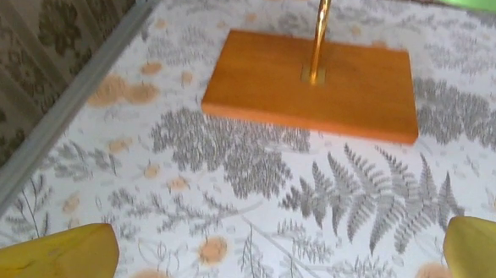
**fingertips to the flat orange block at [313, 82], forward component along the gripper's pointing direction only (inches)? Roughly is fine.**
About 10in along the axis.

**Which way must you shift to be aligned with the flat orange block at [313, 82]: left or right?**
Hmm, right.

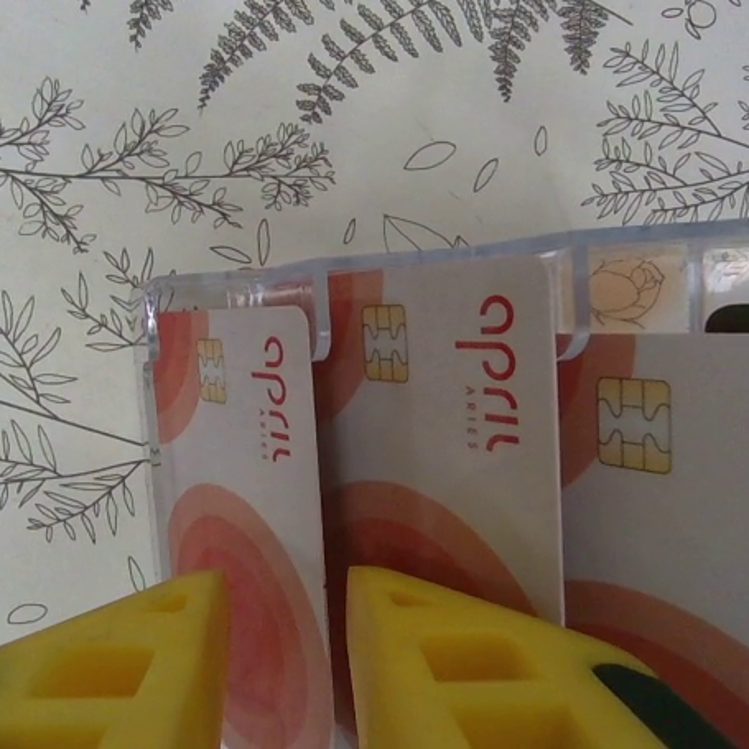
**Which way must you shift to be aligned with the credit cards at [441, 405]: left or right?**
Hmm, right.

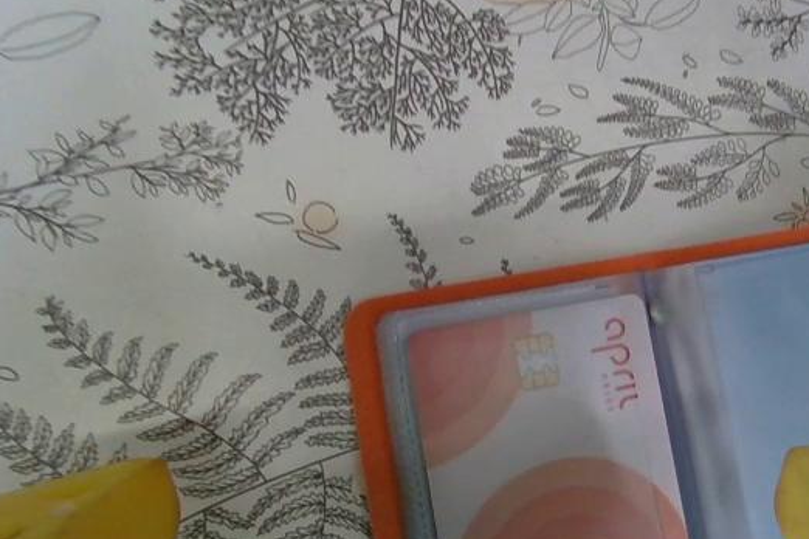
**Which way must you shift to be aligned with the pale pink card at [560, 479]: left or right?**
Hmm, right.

